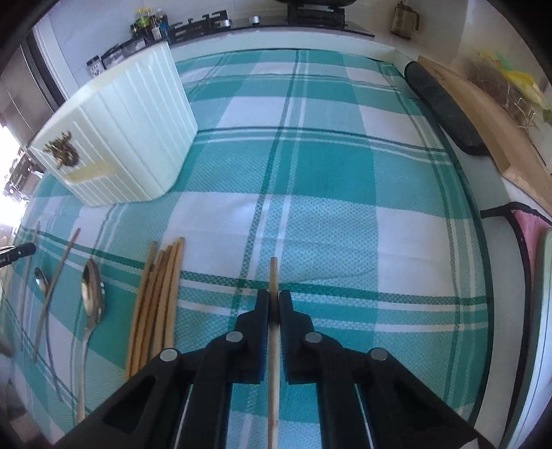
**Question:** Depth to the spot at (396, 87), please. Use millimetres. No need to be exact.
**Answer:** 256

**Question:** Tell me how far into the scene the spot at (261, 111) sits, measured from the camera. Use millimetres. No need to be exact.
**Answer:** 232

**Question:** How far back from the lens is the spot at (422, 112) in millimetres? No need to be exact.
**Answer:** 216

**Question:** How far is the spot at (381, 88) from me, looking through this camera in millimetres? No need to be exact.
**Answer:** 254

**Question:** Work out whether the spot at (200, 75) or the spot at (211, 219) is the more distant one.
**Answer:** spot at (200, 75)

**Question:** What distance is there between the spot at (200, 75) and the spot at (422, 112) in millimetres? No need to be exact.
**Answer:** 411

